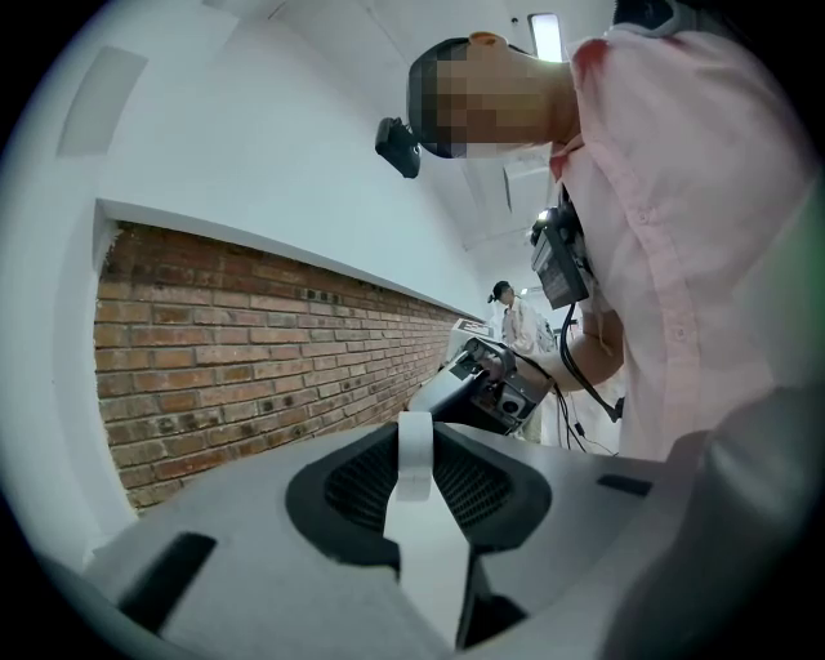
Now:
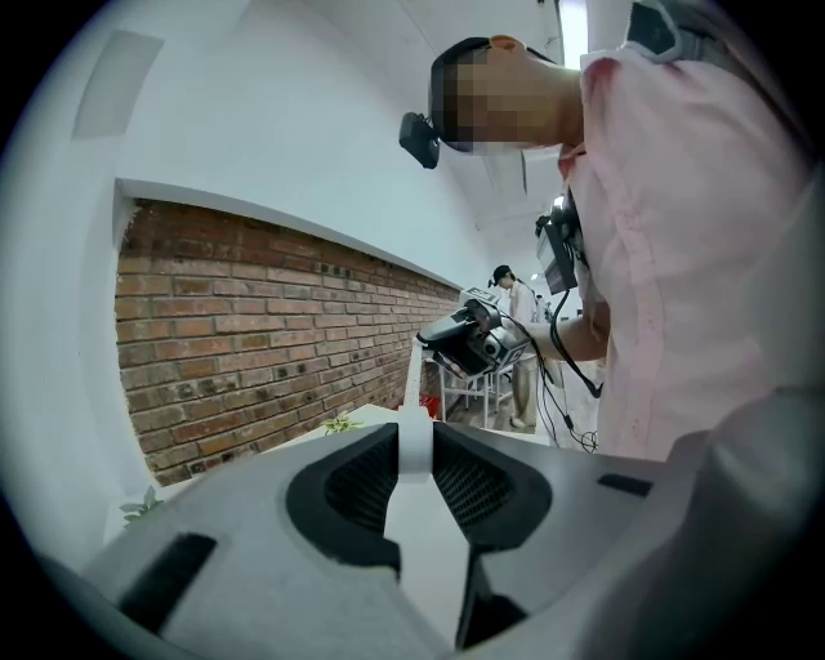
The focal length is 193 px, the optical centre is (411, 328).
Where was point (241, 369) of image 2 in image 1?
[224, 403]
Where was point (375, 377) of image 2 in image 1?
[369, 406]
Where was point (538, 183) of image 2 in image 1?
[522, 201]
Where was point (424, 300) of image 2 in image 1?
[416, 323]
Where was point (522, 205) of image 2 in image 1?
[508, 223]
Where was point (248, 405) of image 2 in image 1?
[232, 441]
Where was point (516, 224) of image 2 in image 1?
[504, 242]
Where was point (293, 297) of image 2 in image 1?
[278, 325]
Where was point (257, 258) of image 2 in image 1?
[239, 285]
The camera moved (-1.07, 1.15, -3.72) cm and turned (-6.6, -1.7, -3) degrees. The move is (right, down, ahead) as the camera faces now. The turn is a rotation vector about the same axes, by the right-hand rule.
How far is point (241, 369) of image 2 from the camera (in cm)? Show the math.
In image 1: (224, 403)
Lens distortion: too large to triangulate
Depth by eye ≈ 48.3 cm
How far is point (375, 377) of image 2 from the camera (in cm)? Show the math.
In image 1: (369, 406)
Lens distortion: small
Corrected for the turn = (369, 406) rotated by (6.6, 1.7, 3) degrees = (373, 379)
Shift in x = 373 - 375 = -2 px, too small to triangulate
Depth by eye ≈ 104.6 cm
